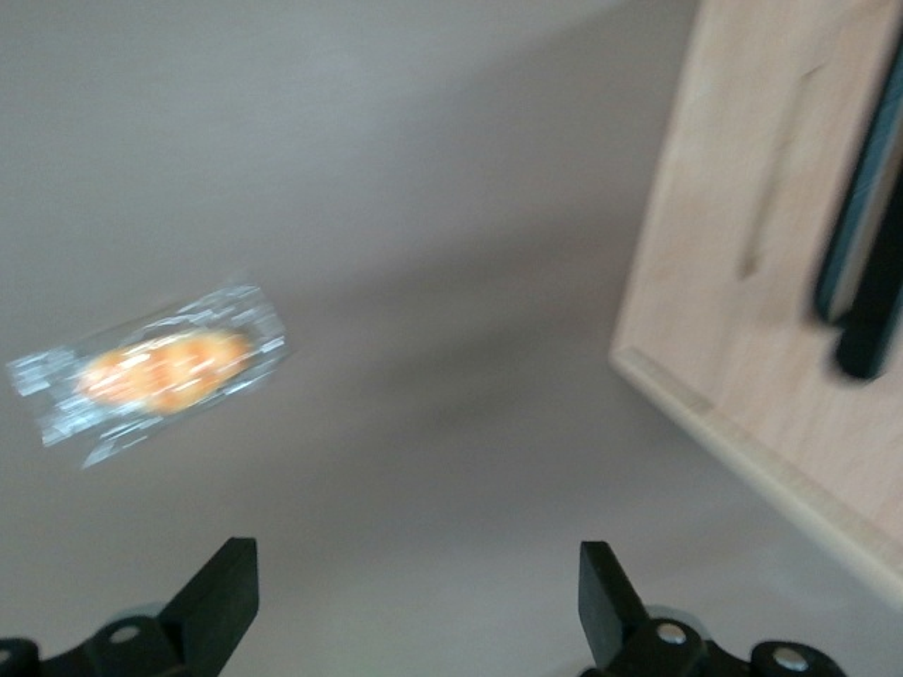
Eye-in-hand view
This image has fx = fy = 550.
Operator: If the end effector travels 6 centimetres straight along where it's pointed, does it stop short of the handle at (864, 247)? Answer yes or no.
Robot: Yes.
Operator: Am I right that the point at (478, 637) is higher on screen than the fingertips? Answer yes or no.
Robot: No.
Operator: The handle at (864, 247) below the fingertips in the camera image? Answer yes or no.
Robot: No.
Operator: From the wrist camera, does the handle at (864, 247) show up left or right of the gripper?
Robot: Right, no doubt.
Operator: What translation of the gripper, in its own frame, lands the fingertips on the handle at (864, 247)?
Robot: Move 18.6 centimetres to the right, 8.2 centimetres up and 8.1 centimetres forward.
